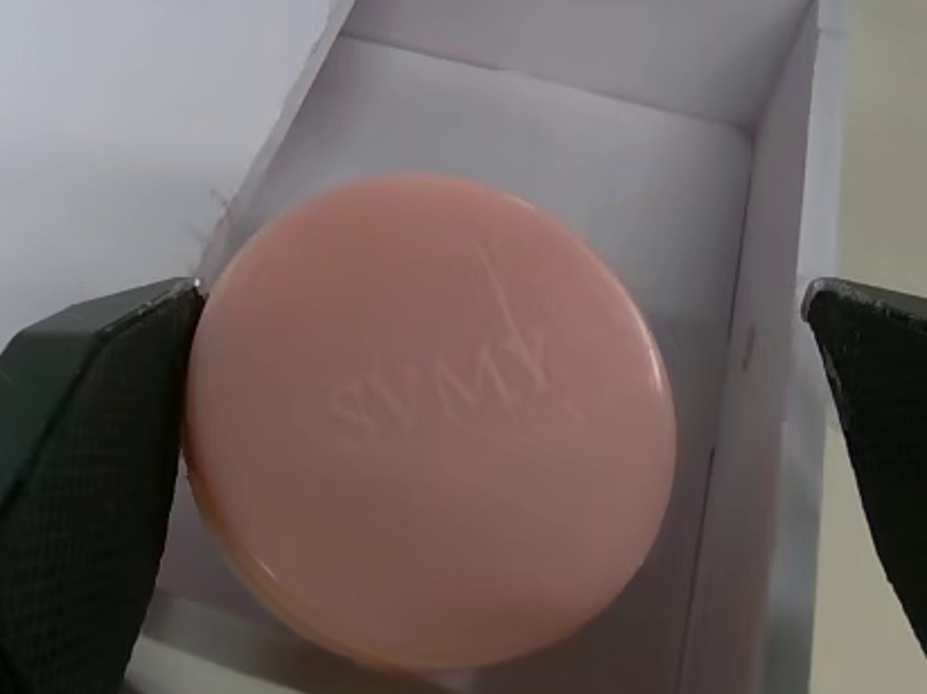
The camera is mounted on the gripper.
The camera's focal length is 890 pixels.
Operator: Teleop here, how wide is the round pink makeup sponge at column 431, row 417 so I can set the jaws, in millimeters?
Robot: about 48mm
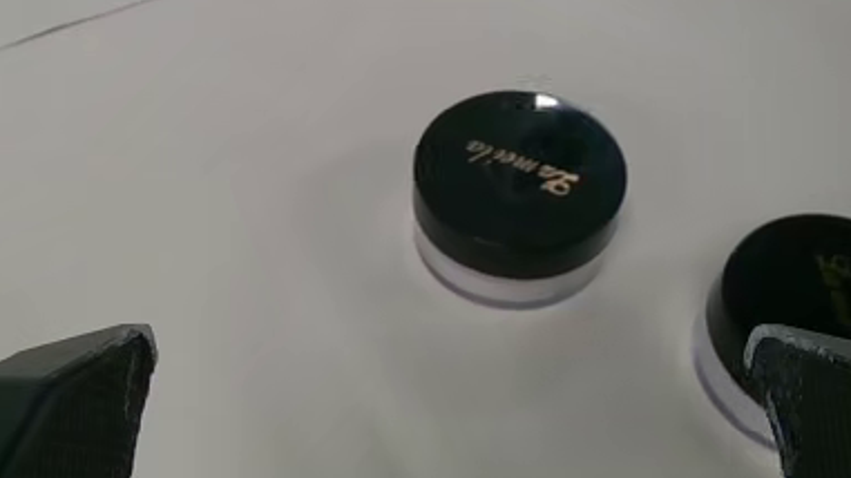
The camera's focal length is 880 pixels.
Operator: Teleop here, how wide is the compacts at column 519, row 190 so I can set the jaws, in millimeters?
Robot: about 52mm
